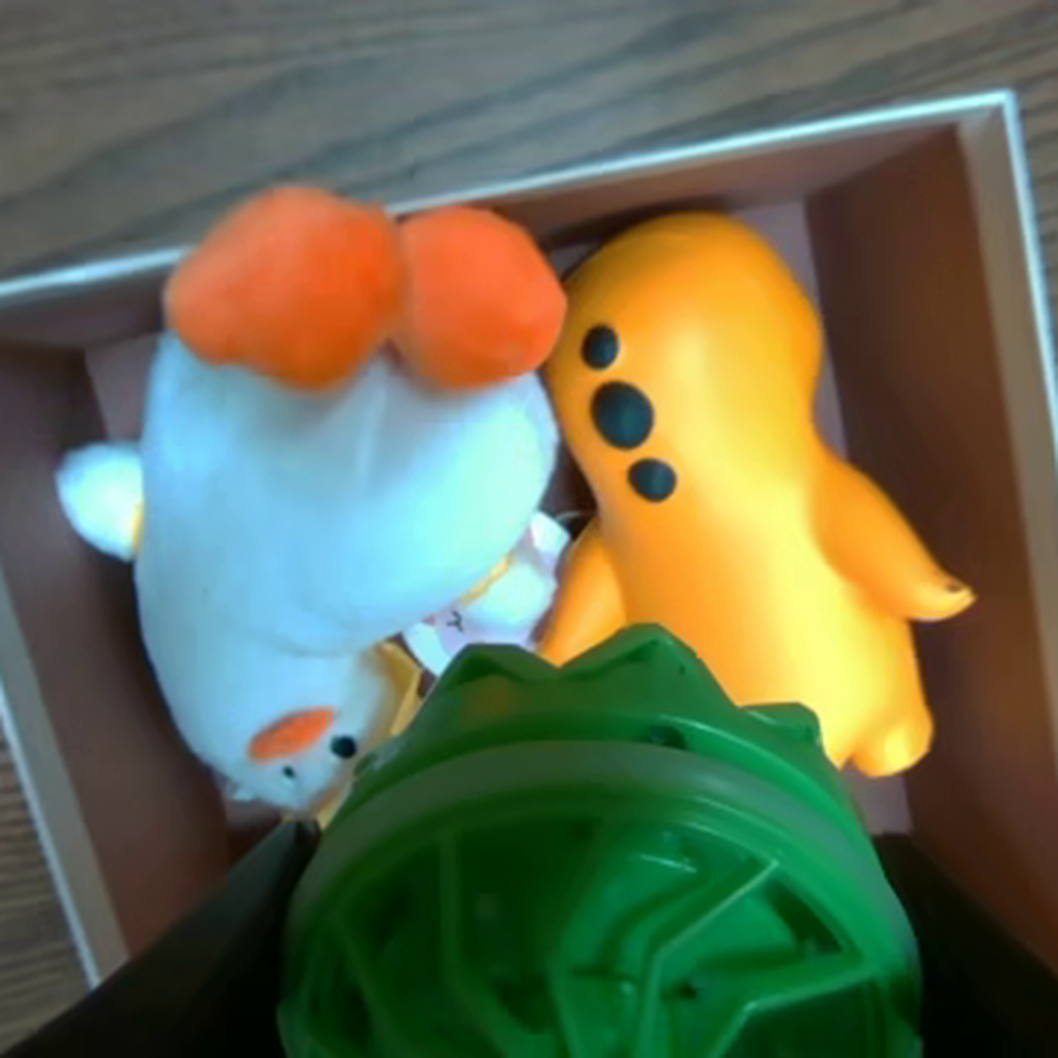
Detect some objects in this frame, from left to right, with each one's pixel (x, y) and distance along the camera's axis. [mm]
1. white plush duck: [348, 442], 166 mm
2. orange ghost toy: [683, 365], 188 mm

